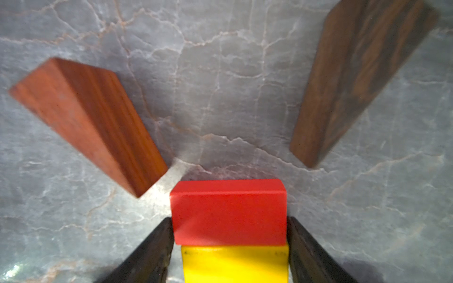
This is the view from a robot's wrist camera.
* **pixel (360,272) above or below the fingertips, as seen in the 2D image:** below
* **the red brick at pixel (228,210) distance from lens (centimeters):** 8.0
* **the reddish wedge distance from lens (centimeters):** 6.3
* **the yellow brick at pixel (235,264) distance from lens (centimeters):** 8.4
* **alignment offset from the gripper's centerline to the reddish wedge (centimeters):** 5.5 to the left; 6.5 up
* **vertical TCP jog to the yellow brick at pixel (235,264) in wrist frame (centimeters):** 0.6 down
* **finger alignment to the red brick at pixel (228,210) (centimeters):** 0.0 to the right; 2.2 up
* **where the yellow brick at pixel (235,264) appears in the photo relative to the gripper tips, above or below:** below
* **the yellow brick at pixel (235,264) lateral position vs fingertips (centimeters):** 0.4 to the right
